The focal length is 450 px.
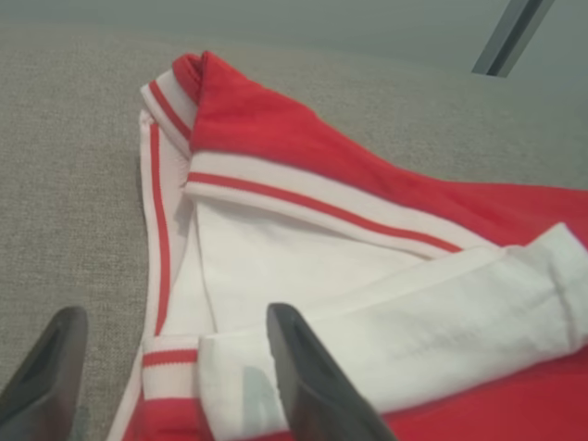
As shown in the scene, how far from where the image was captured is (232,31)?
2.161 ft

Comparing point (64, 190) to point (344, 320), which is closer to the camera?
point (344, 320)

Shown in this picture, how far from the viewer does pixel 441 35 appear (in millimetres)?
751

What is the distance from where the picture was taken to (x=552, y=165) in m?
0.306

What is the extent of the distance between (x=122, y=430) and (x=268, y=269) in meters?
0.068

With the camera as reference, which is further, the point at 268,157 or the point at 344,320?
the point at 268,157

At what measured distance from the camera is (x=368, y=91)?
0.333 meters

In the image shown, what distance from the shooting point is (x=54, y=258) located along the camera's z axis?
0.494ft

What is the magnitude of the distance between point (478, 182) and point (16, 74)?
0.256 metres

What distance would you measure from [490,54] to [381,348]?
76.2 cm

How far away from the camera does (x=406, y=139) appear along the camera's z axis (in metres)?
0.285

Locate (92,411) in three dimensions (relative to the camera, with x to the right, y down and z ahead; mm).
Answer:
(-57, 55, 118)

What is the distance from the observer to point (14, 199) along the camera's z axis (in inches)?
6.51

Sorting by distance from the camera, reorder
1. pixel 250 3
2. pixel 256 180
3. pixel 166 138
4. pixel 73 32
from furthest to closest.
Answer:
1. pixel 250 3
2. pixel 73 32
3. pixel 166 138
4. pixel 256 180

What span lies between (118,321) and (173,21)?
583 millimetres

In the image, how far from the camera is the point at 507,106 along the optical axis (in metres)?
0.371

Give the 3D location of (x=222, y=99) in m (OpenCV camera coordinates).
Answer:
(-0.025, -0.043, 0.167)

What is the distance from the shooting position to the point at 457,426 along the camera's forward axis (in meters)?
0.138

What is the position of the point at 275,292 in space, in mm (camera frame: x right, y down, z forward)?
(-5, 23, 145)

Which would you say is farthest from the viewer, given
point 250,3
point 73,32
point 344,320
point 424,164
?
point 250,3

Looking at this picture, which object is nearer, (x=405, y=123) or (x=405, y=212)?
(x=405, y=212)

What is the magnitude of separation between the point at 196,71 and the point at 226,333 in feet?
0.338

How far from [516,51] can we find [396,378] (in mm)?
787
